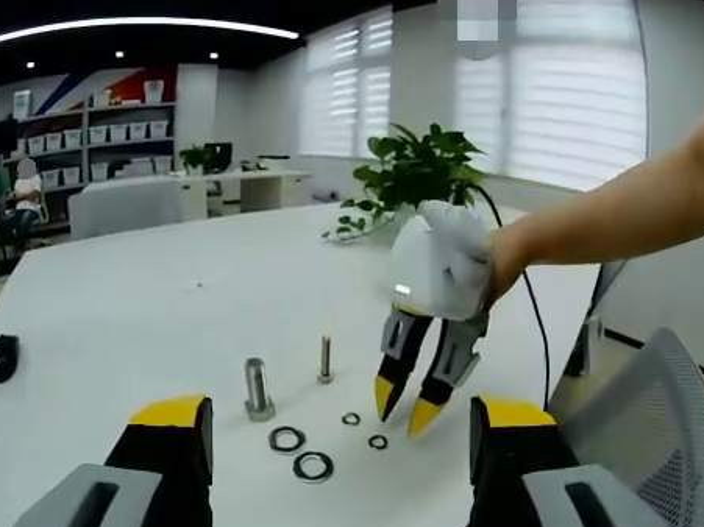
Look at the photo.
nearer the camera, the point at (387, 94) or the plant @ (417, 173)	the plant @ (417, 173)
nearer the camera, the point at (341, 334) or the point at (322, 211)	the point at (341, 334)
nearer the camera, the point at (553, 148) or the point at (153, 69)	the point at (553, 148)
